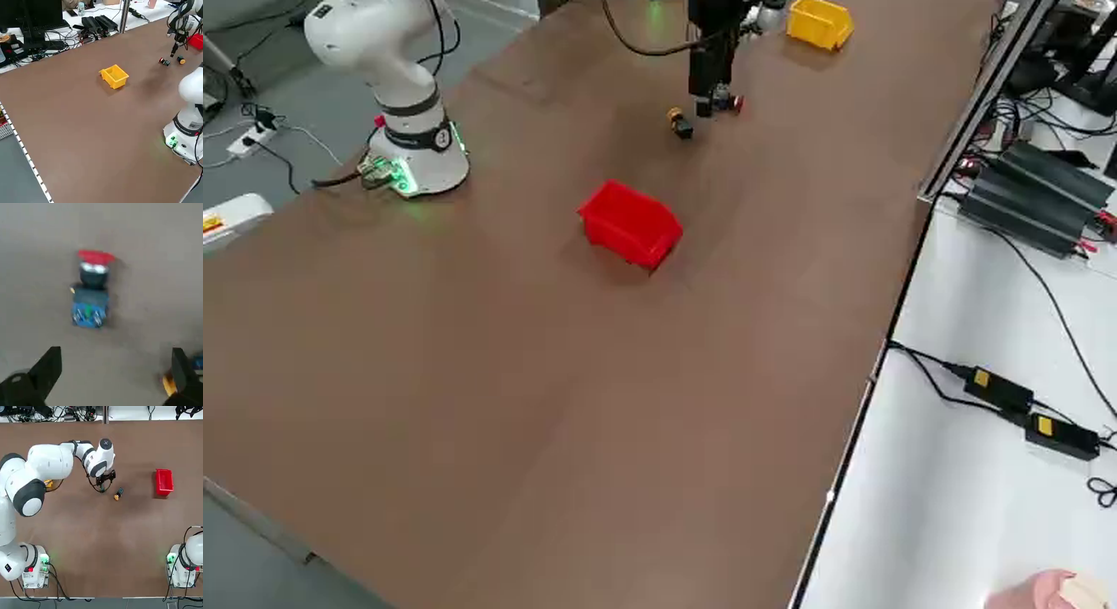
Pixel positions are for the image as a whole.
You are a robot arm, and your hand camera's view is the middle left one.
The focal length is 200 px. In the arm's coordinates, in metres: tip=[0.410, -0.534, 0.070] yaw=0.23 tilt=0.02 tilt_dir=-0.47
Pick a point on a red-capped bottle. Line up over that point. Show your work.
Red-capped bottle: at (90, 290)
Spot straight below the gripper: (121, 323)
Error right in the picture ≈ -0.030 m
Error up in the picture ≈ 0.041 m
Picture right, in the arm's axes = (cos(yaw), sin(yaw)) = (cos(0.23), sin(0.23)) = (0.974, 0.228)
Picture up, in the arm's axes = (-sin(yaw), cos(yaw)) = (-0.228, 0.974)
Move = error right · picture right + error up · picture up = -0.030 · (0.974, 0.228) + 0.041 · (-0.228, 0.974) = (-0.039, 0.033) m
Goal = tip + move = (0.410, -0.534) + (-0.039, 0.033) = (0.371, -0.501) m
Distance to move = √((-0.039)² + 0.033²) = 0.051 m
Lined up already (within 0.02 m)? 0.051 ≥ 0.02, so no
